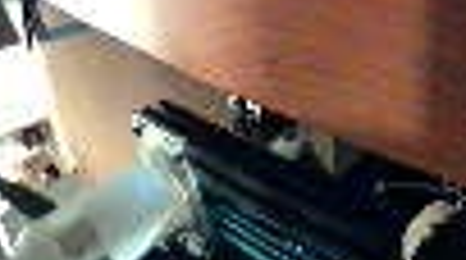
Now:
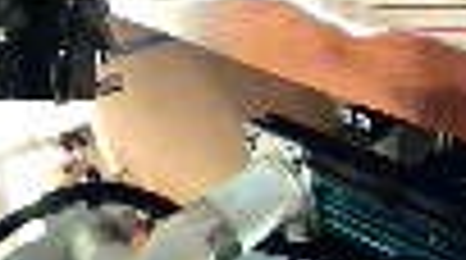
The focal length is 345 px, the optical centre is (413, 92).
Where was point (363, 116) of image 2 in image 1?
[253, 103]
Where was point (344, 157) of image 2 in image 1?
[232, 157]
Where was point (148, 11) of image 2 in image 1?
out of view
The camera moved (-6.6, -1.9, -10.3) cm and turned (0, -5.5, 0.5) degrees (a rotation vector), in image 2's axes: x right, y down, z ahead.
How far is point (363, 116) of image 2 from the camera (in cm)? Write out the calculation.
Match in image 1: (253, 103)
Lens distortion: too large to triangulate
Depth by eye ≈ 45.6 cm
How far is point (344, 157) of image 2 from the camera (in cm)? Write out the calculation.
Match in image 1: (232, 157)
Lens distortion: too large to triangulate
Depth by eye ≈ 44.2 cm
